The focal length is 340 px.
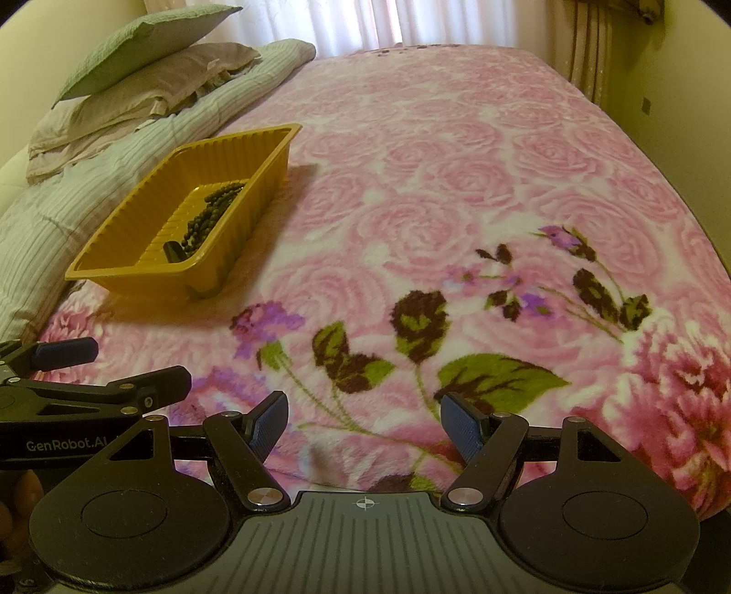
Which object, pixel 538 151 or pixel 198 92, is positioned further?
pixel 198 92

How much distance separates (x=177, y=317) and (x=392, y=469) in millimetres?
224

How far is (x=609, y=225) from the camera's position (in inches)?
10.00

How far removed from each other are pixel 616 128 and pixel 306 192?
0.536 m

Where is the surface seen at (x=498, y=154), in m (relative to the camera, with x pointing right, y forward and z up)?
(0.166, 0.366, 0.200)

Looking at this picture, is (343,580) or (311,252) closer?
(343,580)

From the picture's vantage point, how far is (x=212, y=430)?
7.7cm

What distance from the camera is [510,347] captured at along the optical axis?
0.203m

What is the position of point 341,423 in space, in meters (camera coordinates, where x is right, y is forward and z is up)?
(-0.013, 0.193, -0.063)

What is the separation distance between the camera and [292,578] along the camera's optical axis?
38 mm

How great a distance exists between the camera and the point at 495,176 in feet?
1.096

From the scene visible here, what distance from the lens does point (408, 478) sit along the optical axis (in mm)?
165

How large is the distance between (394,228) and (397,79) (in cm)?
66.4

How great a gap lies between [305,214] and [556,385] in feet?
0.927

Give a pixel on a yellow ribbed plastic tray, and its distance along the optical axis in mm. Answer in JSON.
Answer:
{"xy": [133, 273], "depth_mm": 234}

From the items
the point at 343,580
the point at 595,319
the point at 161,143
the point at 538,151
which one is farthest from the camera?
the point at 161,143

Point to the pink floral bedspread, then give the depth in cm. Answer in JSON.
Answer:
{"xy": [434, 182], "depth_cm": 34.3}

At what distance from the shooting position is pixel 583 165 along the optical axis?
1.065 ft

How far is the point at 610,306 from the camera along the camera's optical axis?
0.205m
